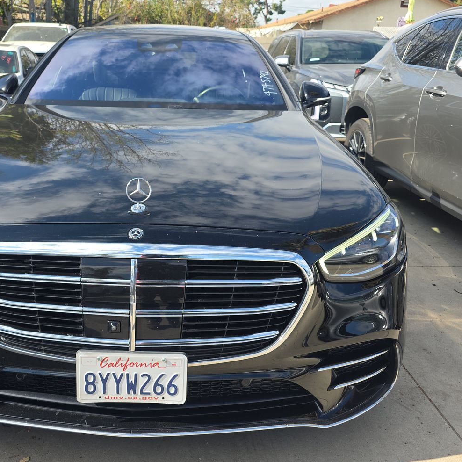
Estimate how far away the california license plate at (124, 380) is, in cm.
139.1
